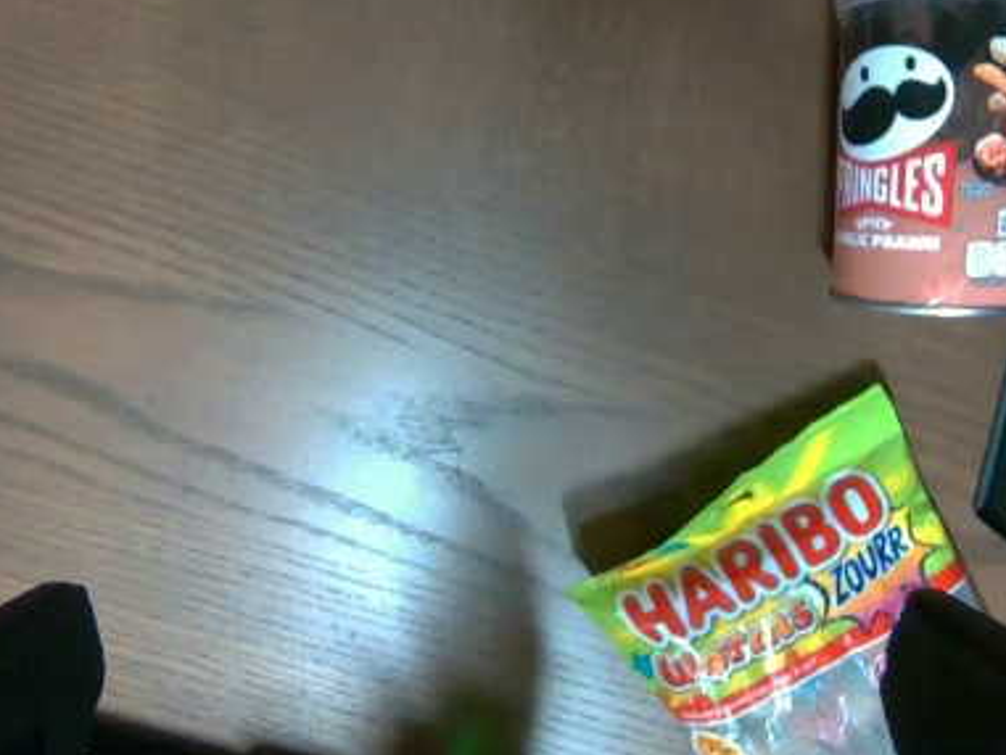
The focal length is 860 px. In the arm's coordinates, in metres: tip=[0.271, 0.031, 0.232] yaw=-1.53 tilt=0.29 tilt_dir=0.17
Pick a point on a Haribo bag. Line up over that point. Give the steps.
Haribo bag: pixel (751, 613)
Where the gripper would land: (505, 312)
Gap right in the picture ~ 0.096 m
Gap up in the picture ~ -0.111 m
Picture right, in the arm's axes = (cos(yaw), sin(yaw)) = (cos(-1.53), sin(-1.53)) = (0.041, -0.999)
Picture up, in the arm's axes = (-sin(yaw), cos(yaw)) = (0.999, 0.041)
Move = gap right * picture right + gap up * picture up = 0.096 * (0.041, -0.999) + (-0.111) * (0.999, 0.041) = (-0.107, -0.100) m
New position = tip + move = (0.271, 0.031) + (-0.107, -0.100) = (0.164, -0.069) m
Length of the move = sqrt((-0.107)**2 + (-0.100)**2) = 0.146 m
Lined up before moving (within 0.02 m)? 0.146 >= 0.02, so no
